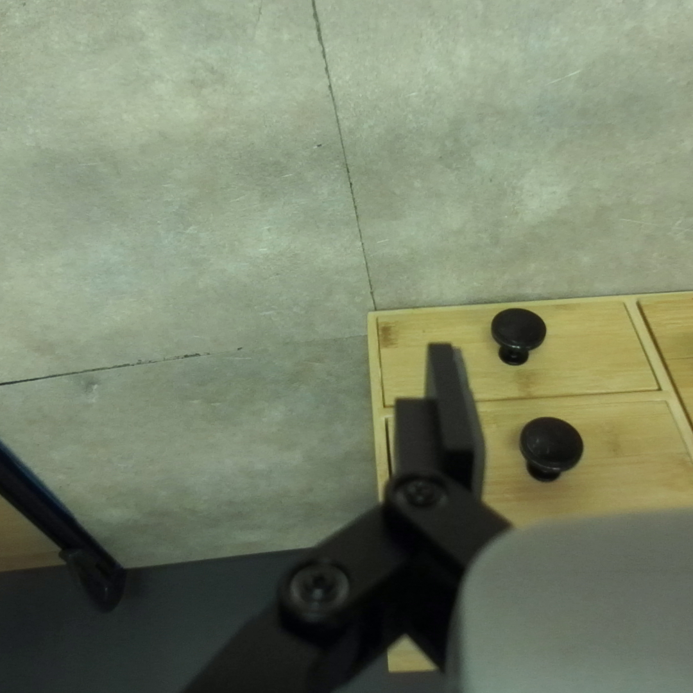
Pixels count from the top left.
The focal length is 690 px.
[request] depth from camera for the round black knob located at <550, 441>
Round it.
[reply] approx. 34 cm
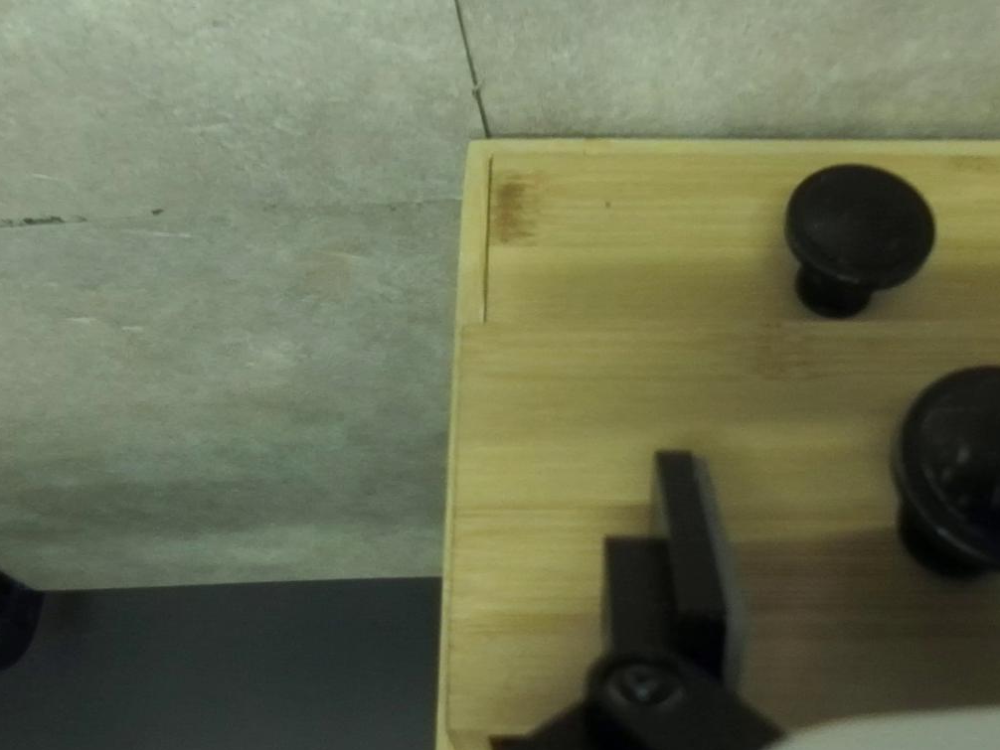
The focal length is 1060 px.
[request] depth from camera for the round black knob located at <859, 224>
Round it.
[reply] approx. 22 cm
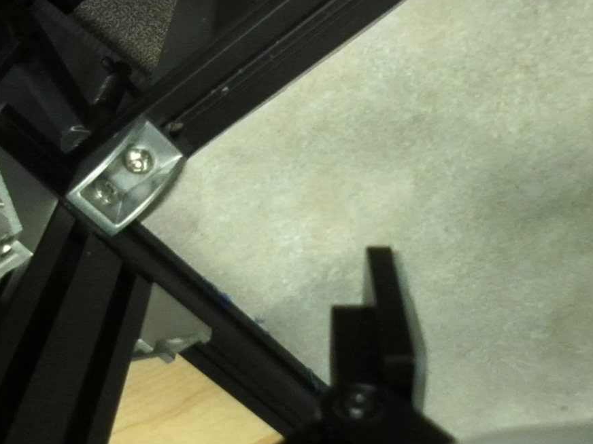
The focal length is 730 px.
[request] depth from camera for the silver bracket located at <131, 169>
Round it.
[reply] approx. 23 cm
